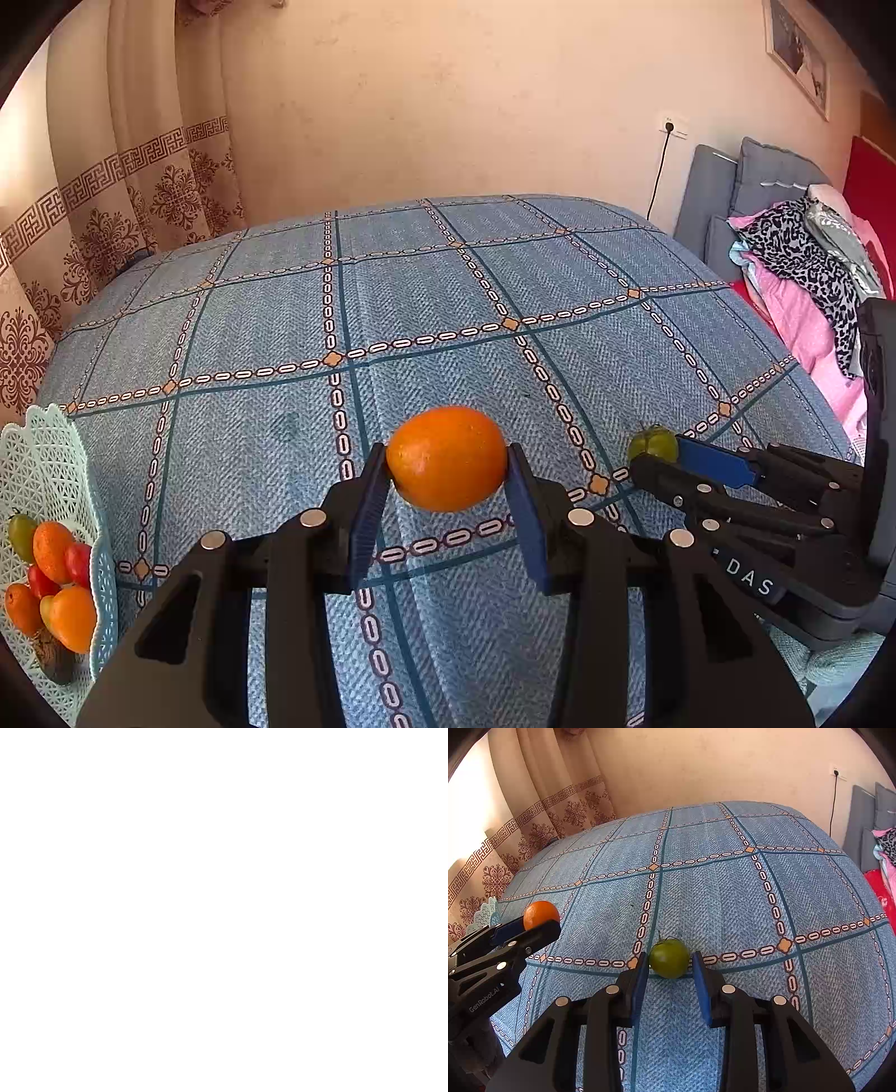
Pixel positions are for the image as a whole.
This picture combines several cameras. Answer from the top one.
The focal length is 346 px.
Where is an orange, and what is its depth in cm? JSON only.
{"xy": [447, 458], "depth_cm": 10.4}
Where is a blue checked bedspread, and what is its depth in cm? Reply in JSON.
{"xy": [426, 292], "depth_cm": 26.9}
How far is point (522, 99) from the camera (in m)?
0.805
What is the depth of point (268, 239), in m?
0.351
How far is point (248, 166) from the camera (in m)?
0.774
